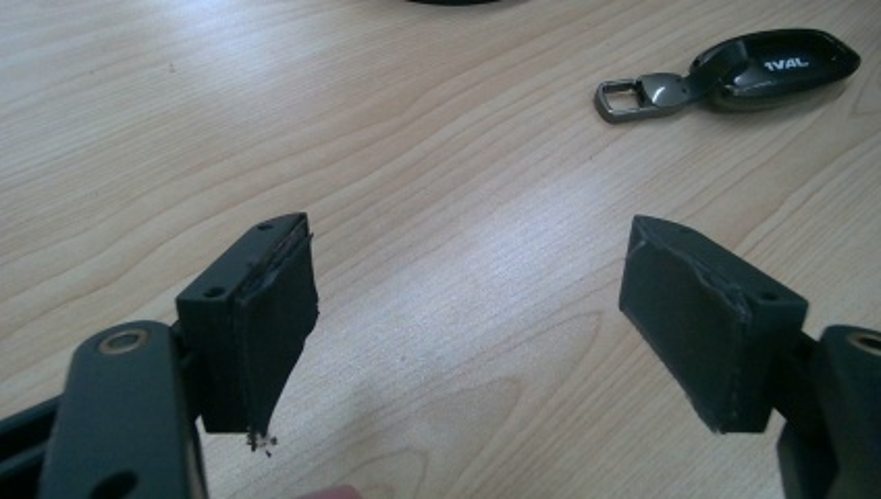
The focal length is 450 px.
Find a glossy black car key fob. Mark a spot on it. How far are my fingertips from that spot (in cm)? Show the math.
Where the fingertips would meet: pixel (460, 230), depth ≈ 10.8 cm
Glossy black car key fob: pixel (757, 71), depth ≈ 20.3 cm
Ahead = object depth - fingertip depth = 20.3 - 10.8 = 9.5 cm
Right of the fingertips ≈ 13.9 cm
Down from the fingertips ≈ -7.6 cm
Straight-line distance = √(ahead² + right² + down²) = √(9.5² + 13.9² + (-7.6)²) = 18.5 cm
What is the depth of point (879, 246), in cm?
18.0
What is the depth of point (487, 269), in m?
0.167
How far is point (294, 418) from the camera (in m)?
0.138
